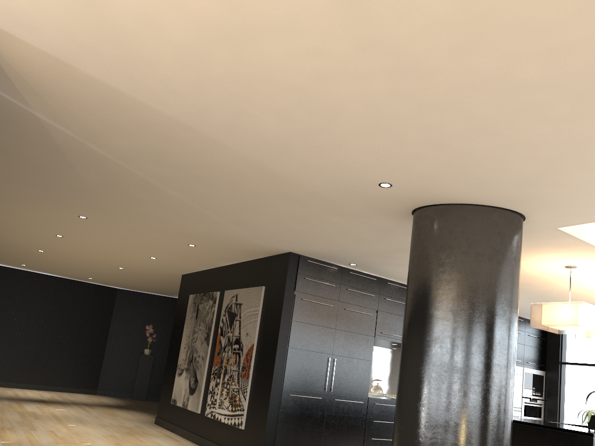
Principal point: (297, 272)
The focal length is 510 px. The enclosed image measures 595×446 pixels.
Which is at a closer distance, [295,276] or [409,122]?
[409,122]

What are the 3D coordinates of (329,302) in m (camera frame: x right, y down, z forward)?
(0.43, 0.40, 6.84)

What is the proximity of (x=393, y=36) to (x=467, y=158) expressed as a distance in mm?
1290

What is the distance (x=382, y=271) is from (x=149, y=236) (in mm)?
3172

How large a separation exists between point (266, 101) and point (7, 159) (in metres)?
2.85

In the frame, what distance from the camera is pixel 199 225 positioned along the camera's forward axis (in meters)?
5.87

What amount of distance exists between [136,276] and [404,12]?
9478 millimetres

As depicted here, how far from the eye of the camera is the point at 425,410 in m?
3.87

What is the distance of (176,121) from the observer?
10.9 feet

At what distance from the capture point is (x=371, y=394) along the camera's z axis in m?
8.01

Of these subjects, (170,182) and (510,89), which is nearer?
(510,89)

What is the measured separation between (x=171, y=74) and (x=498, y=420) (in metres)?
3.24

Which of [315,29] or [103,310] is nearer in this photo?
[315,29]

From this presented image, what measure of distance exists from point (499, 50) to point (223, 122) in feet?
5.56

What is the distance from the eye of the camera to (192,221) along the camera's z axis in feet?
18.9

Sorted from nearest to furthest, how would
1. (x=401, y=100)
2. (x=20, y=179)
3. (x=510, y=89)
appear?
(x=510, y=89), (x=401, y=100), (x=20, y=179)

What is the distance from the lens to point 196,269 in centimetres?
891

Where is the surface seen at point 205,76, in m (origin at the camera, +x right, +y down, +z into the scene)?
(-0.50, -1.05, 2.76)

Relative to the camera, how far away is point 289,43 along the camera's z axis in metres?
2.38

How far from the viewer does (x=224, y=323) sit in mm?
7627

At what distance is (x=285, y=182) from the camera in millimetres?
4170

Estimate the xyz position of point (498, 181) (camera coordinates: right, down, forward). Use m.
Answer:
(1.41, -0.64, 3.59)

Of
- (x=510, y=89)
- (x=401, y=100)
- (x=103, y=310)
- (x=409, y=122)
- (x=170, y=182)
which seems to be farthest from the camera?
(x=103, y=310)
